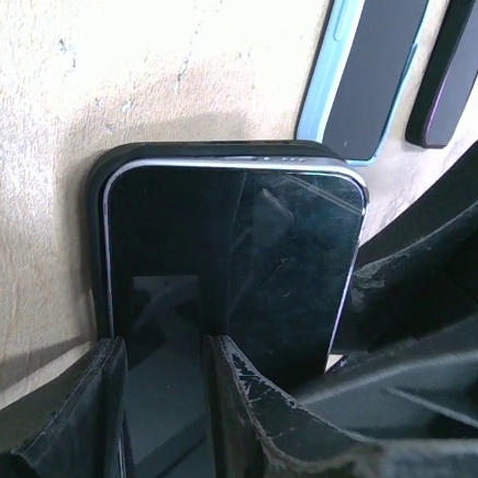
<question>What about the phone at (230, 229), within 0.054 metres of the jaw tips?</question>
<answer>Yes</answer>
